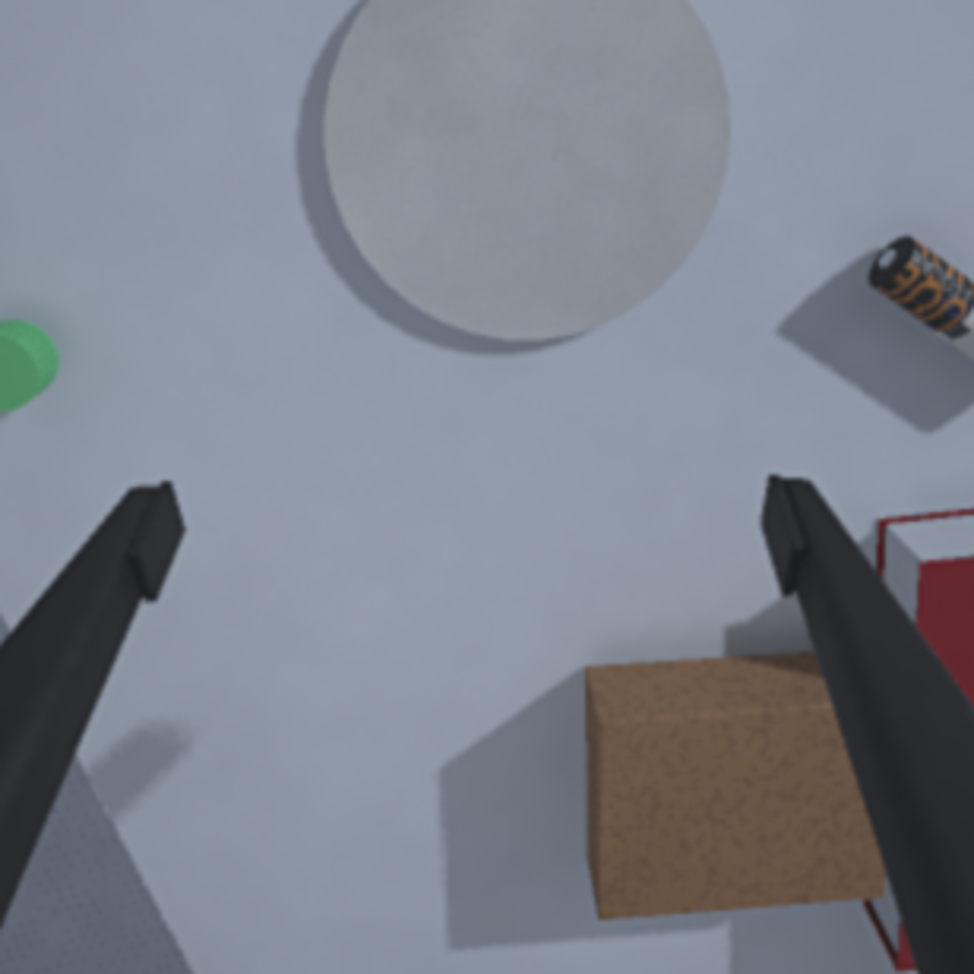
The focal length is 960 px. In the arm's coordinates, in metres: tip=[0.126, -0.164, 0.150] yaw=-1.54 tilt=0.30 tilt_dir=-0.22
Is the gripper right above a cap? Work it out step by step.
Cap: at (4, 365)
Going straight down, the gripper lands at: (463, 378)
Gap right in the image ≈ -0.102 m
Gap up in the image ≈ 0.011 m
Image right, in the arm's axes = (cos(yaw), sin(yaw)) = (cos(-1.54), sin(-1.54)) = (0.031, -1.000)
Image up, in the arm's axes = (-sin(yaw), cos(yaw)) = (1.000, 0.031)
Move = gap right × image right + gap up × image up = -0.102 × (0.031, -1.000) + 0.011 × (1.000, 0.031) = (0.008, 0.102) m
Goal = tip + move = (0.126, -0.164) + (0.008, 0.102) = (0.134, -0.062) m
Distance to move = √(0.008² + 0.102²) = 0.102 m
Lined up (within 0.02 m)? 0.102 ≥ 0.02, so no
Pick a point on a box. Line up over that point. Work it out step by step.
Box: at (719, 789)
Going straight down, the gripper lands at: (463, 378)
Gap right in the image ≈ 0.063 m
Gap up in the image ≈ -0.106 m
Image right, in the arm's axes = (cos(yaw), sin(yaw)) = (cos(-1.54), sin(-1.54)) = (0.031, -1.000)
Image up, in the arm's axes = (-sin(yaw), cos(yaw)) = (1.000, 0.031)
Move = gap right × image right + gap up × image up = 0.063 × (0.031, -1.000) + (-0.106) × (1.000, 0.031) = (-0.104, -0.066) m
Goal = tip + move = (0.126, -0.164) + (-0.104, -0.066) = (0.022, -0.230) m
Distance to move = √((-0.104)² + (-0.066)²) = 0.123 m
Already lined up (within 0.02 m)? 0.123 ≥ 0.02, so no
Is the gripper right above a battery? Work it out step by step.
Battery: at (966, 314)
Going straight down, the gripper lands at: (463, 378)
Gap right in the image ≈ 0.117 m
Gap up in the image ≈ 0.016 m
Image right, in the arm's axes = (cos(yaw), sin(yaw)) = (cos(-1.54), sin(-1.54)) = (0.031, -1.000)
Image up, in the arm's axes = (-sin(yaw), cos(yaw)) = (1.000, 0.031)
Move = gap right × image right + gap up × image up = 0.117 × (0.031, -1.000) + 0.016 × (1.000, 0.031) = (0.020, -0.117) m
Goal = tip + move = (0.126, -0.164) + (0.020, -0.117) = (0.146, -0.281) m
Distance to move = √(0.020² + (-0.117)²) = 0.119 m
Lined up (within 0.02 m)? 0.119 ≥ 0.02, so no
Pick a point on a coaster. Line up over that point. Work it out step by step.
Coaster: at (526, 131)
Going straight down, the gripper lands at: (463, 378)
Gap right in the image ≈ 0.016 m
Gap up in the image ≈ 0.059 m
Image right, in the arm's axes = (cos(yaw), sin(yaw)) = (cos(-1.54), sin(-1.54)) = (0.031, -1.000)
Image up, in the arm's axes = (-sin(yaw), cos(yaw)) = (1.000, 0.031)
Move = gap right × image right + gap up × image up = 0.016 × (0.031, -1.000) + 0.059 × (1.000, 0.031) = (0.059, -0.014) m
Goal = tip + move = (0.126, -0.164) + (0.059, -0.014) = (0.185, -0.178) m
Distance to move = √(0.059² + (-0.014)²) = 0.061 m
Already lined up (within 0.02 m)? 0.061 ≥ 0.02, so no
